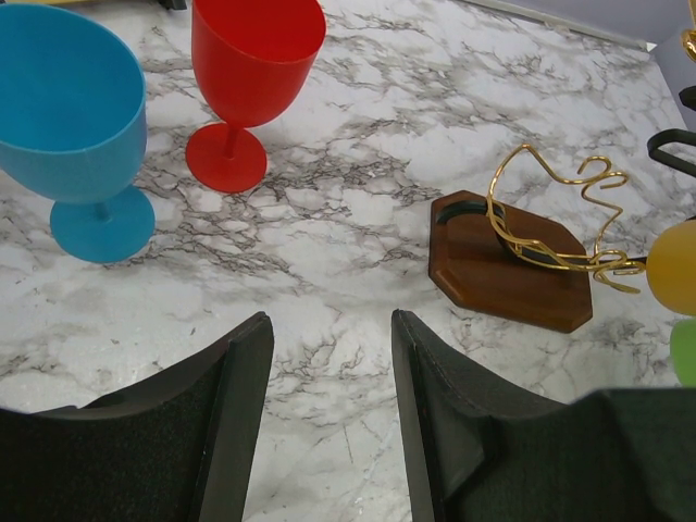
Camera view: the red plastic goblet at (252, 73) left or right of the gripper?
left
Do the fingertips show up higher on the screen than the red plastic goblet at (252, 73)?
Nope.
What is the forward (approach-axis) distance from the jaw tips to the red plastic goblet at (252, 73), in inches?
6.7
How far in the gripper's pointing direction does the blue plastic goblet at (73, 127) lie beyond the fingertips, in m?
0.158
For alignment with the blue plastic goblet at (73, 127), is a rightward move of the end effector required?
Nope.
